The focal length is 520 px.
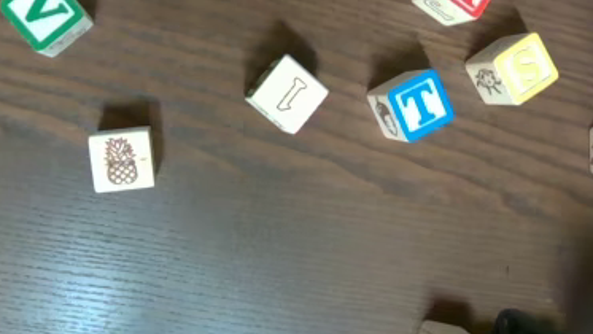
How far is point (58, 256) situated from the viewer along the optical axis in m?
0.28

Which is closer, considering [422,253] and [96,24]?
[96,24]

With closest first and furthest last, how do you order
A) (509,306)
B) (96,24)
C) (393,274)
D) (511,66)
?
(96,24), (511,66), (393,274), (509,306)

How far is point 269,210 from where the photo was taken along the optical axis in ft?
1.00

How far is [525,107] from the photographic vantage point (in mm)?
335

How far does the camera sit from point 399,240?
1.077 ft

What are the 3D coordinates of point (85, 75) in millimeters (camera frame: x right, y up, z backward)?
(-116, 50, -271)

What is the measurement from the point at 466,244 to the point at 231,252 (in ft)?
0.49

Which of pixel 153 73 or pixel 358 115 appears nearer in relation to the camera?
pixel 153 73

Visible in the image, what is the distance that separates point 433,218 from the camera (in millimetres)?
331

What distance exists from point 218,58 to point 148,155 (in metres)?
0.07

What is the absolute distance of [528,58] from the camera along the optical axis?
29.7cm

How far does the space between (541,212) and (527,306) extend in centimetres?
6.2

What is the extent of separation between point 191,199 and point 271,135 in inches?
2.32

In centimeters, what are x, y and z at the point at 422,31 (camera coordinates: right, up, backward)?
(7.2, 8.0, -31.3)

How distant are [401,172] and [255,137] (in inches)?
3.63

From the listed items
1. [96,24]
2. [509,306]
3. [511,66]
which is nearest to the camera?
[96,24]

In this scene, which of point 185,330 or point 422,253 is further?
point 422,253

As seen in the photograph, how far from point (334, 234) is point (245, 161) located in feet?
0.23

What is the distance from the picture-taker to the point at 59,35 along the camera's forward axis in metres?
0.24

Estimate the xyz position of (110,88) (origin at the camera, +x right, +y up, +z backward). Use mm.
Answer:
(-103, 44, -275)

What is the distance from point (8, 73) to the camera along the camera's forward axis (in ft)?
0.86

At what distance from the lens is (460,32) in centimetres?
31.9
